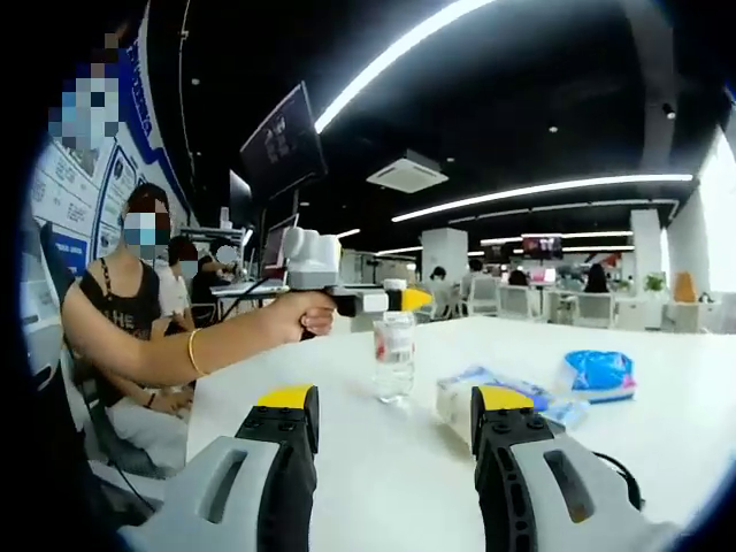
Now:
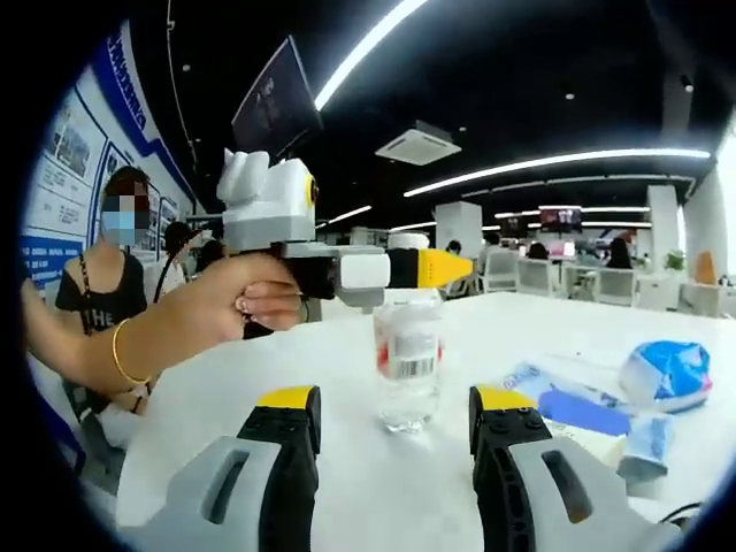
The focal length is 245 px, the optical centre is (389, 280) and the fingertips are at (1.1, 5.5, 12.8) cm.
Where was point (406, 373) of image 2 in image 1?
[393, 360]
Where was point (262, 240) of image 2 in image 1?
[317, 284]
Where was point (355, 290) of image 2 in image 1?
[368, 311]
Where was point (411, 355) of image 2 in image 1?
[396, 349]
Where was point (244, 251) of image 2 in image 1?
[304, 289]
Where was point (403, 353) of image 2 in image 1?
[392, 348]
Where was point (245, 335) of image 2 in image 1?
[300, 338]
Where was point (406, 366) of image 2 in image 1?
[393, 356]
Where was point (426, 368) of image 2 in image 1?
[405, 358]
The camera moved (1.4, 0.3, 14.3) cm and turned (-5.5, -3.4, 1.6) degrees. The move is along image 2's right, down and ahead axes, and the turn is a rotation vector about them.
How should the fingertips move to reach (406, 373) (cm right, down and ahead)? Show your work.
Same point in image 1: (393, 360)
Lens distortion: small
Corrected for the turn = (393, 360) rotated by (5.5, 3.4, -1.6) degrees = (409, 335)
Disparity in y = 335 - 373 = -38 px
Pixels from centre = 335 - 280 = 55 px
Depth = (focal length · move down - pixels from centre · move ahead) / disparity = (245 · 0.3 - 55 · 14.3) / (-38) = (73.5 - 786.5) / (-38) = -713 / (-38) = 18.8 cm
Right of the camera ≈ 1.4 cm
Down from the camera ≈ 7.5 cm
From the fingertips = (right, down, depth) - fingertips = (1.4, 7.5, 18.8) - (1.1, 5.5, 12.8) = (0.3, 2.0, 6.0) cm
Would the fingertips close on that exact spot? no
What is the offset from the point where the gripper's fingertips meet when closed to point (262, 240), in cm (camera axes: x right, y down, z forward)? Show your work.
Same point in image 1: (317, 284)
Lens distortion: too large to triangulate
Depth by eye ≈ 14.3 cm
Right of the camera ≈ -8.3 cm
Down from the camera ≈ -2.6 cm
From the fingertips = (right, down, depth) - fingertips = (-8.3, -2.6, 14.3) - (1.1, 5.5, 12.8) = (-9.4, -8.1, 1.5) cm
Would the fingertips close on that exact spot? no
